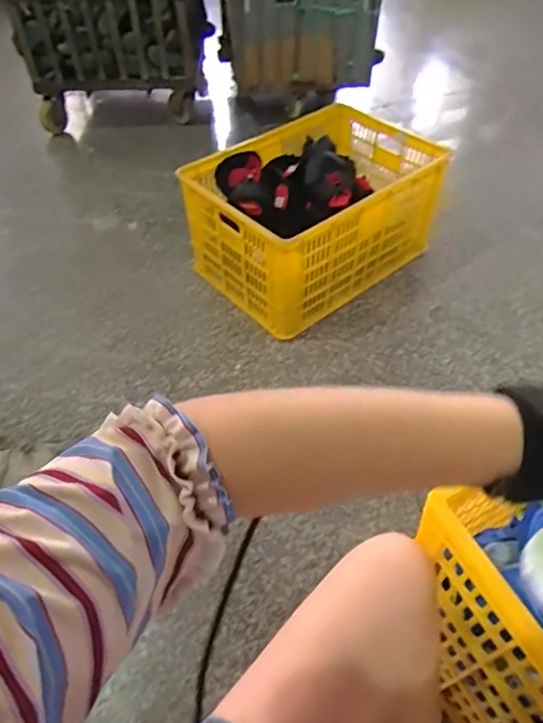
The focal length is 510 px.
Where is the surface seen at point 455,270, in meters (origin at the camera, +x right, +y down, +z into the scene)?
(0.531, -0.261, 1.461)

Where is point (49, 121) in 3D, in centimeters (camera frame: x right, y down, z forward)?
(-81.8, -88.5, 186.9)

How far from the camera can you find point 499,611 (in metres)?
0.539

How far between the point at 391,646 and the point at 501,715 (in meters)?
0.251

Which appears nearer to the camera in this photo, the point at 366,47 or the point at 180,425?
the point at 180,425

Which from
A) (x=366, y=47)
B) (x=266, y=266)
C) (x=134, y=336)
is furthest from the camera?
(x=366, y=47)

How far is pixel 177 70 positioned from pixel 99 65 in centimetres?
27.4

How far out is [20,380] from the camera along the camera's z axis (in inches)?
47.56

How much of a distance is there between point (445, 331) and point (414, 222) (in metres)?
0.309

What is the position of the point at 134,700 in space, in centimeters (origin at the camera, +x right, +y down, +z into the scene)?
(-21.4, 52.8, 79.0)

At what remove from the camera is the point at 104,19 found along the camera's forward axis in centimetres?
169.0

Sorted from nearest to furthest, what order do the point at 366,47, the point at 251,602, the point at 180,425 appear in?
the point at 180,425
the point at 251,602
the point at 366,47

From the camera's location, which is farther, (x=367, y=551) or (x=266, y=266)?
(x=266, y=266)

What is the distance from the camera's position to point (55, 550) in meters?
0.205

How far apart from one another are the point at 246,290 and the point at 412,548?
33.82 inches

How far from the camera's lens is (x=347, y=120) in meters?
1.508

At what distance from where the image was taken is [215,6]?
217.3 cm

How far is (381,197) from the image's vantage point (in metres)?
1.200

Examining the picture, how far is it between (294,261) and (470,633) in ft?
2.495

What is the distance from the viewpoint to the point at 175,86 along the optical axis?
189.9cm

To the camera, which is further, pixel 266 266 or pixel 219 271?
pixel 219 271

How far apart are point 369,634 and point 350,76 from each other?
205.0cm

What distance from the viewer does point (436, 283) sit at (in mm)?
1424
